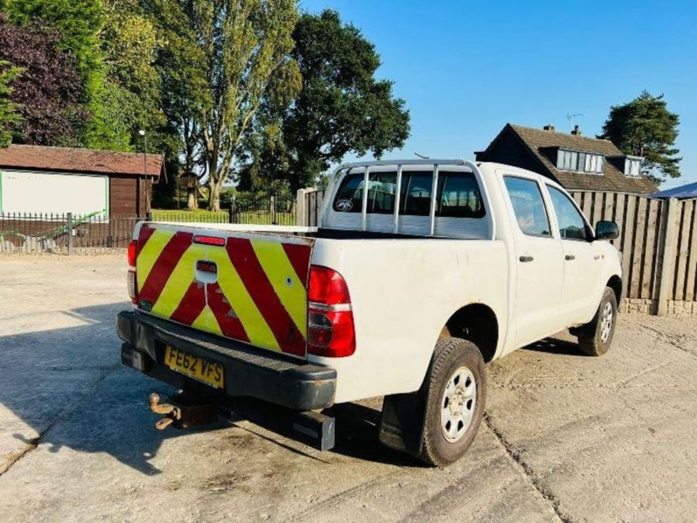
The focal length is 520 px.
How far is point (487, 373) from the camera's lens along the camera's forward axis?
5.21 metres

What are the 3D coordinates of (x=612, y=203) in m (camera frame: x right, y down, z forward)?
(4.28, -0.94, 8.45)

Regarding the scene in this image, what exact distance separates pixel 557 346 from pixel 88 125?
91.6ft

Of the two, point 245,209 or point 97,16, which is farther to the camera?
point 97,16

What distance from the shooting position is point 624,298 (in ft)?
28.1

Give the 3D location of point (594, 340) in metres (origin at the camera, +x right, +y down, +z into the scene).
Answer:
(2.73, 0.88, 5.80)

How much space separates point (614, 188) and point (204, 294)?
39.1 metres

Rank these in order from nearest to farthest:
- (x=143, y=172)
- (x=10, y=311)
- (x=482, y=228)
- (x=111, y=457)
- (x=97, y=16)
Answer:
(x=111, y=457)
(x=482, y=228)
(x=10, y=311)
(x=143, y=172)
(x=97, y=16)

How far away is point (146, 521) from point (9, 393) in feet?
8.26

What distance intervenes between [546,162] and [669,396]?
3240 centimetres

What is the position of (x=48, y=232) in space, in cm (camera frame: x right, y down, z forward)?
(-1053, -102, 1828)

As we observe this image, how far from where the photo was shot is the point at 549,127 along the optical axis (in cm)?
4166

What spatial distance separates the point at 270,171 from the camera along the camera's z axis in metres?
40.2

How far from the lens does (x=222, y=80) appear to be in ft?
109

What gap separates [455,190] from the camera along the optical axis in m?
4.26

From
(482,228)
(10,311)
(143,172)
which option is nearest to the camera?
(482,228)

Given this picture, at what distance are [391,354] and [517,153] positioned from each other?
121ft

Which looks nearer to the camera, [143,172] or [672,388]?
[672,388]

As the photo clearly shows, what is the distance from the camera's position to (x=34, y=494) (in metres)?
2.92

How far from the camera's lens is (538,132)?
37.5 meters

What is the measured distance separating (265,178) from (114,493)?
38.2 meters

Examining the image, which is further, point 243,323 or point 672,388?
point 672,388

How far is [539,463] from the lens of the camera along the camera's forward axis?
3430 mm
